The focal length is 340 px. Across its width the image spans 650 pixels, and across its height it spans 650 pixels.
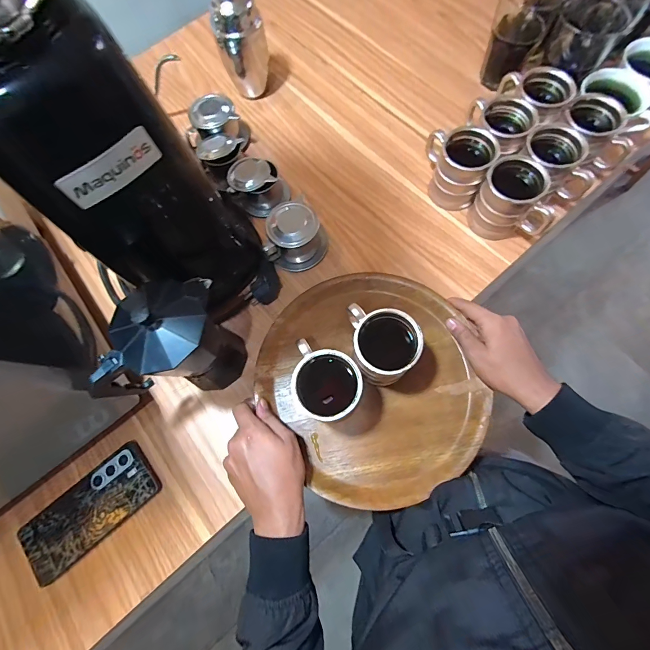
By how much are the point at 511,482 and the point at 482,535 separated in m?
0.123

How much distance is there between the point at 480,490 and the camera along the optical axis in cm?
35.5

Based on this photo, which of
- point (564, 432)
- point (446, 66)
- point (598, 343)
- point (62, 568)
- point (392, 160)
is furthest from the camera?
point (598, 343)

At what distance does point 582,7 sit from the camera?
1.658ft

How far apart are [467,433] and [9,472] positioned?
0.650 m

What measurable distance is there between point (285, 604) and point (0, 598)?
364 mm

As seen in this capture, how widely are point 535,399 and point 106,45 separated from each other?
494 millimetres

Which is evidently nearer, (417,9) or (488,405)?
(488,405)

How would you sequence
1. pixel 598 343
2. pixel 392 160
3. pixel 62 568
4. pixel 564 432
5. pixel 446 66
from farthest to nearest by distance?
pixel 598 343 → pixel 446 66 → pixel 392 160 → pixel 62 568 → pixel 564 432

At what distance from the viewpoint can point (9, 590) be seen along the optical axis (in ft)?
1.326

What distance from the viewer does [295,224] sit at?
1.529 feet

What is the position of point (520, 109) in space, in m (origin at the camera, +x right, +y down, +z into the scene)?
(0.275, -0.303, 0.474)

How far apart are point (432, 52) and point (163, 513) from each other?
875 millimetres

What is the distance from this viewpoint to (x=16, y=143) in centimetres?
24.5

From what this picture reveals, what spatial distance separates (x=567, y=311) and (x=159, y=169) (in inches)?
67.21

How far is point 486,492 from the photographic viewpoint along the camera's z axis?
352 millimetres

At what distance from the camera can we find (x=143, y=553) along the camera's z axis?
0.405 m

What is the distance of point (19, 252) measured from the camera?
560 mm

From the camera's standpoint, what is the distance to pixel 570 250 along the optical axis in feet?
5.161

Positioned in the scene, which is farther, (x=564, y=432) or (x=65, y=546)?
(x=65, y=546)

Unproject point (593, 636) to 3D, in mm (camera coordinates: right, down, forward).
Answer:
(132, 154, 166)

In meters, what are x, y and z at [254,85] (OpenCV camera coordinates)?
(-0.127, -0.433, 0.608)

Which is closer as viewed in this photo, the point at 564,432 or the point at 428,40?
the point at 564,432
